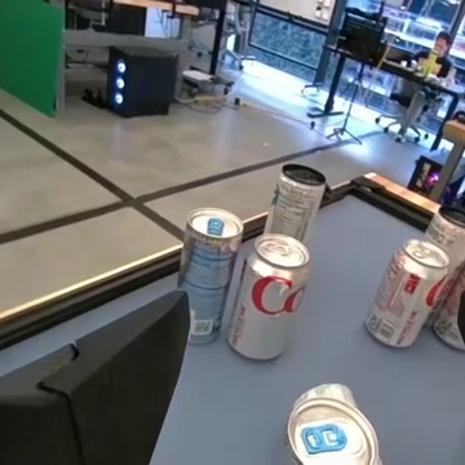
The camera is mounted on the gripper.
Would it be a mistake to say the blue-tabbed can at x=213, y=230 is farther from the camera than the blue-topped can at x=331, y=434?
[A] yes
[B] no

B

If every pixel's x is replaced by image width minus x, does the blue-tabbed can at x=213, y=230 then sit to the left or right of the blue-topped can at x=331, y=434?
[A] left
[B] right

B

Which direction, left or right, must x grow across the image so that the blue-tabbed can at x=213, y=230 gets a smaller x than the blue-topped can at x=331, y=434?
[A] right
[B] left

A

